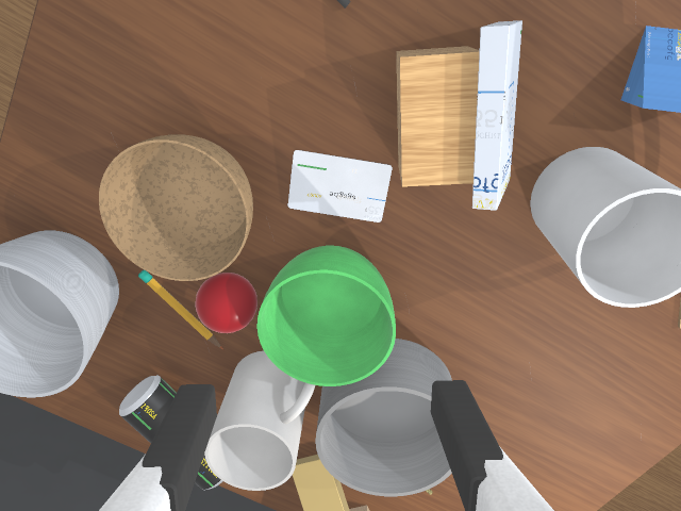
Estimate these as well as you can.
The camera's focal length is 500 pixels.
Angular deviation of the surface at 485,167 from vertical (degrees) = 70
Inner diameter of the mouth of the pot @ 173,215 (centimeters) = 11.6
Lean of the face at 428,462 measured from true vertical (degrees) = 0
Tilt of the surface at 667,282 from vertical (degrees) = 0
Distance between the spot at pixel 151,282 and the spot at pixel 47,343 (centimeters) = 12.5
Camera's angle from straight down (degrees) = 26
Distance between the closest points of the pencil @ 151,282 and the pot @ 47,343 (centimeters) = 2.4
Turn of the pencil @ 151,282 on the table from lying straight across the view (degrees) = 51
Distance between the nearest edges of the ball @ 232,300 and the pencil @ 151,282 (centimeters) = 3.1
